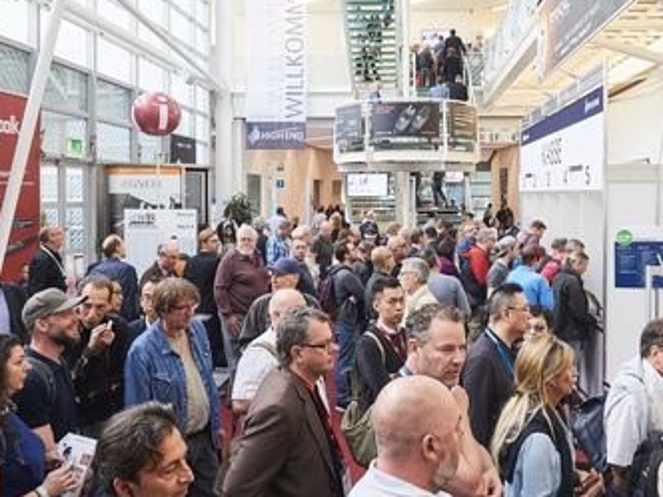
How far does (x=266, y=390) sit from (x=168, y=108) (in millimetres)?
8787

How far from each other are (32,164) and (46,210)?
1.45 m

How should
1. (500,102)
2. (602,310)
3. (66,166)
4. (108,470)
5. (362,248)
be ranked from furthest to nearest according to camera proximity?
1. (500,102)
2. (66,166)
3. (362,248)
4. (602,310)
5. (108,470)

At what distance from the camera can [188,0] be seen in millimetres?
19747

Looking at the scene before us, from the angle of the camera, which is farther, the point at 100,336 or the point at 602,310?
the point at 602,310

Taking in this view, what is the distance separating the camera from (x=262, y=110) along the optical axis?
58.7 feet

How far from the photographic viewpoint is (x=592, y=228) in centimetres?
787

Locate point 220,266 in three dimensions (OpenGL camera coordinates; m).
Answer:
(-0.98, -0.15, -6.79)

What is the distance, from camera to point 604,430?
319cm

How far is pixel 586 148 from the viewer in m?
6.40

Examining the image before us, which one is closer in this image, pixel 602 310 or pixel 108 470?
pixel 108 470

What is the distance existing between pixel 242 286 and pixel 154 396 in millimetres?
3101

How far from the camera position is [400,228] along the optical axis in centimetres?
985

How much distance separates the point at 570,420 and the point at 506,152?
24.1 metres

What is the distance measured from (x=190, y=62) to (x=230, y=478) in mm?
14616

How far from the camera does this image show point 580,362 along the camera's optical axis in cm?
711

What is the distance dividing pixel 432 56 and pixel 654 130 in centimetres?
617

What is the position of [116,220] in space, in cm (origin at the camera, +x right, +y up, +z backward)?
(-333, 46, -1194)

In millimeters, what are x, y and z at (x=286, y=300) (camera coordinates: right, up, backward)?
(-221, -258, -3832)

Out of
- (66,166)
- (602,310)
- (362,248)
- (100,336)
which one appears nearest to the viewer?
(100,336)

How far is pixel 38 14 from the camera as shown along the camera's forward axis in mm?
11965

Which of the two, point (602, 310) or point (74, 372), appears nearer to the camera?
point (74, 372)

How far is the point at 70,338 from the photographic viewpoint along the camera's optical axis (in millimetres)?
3395
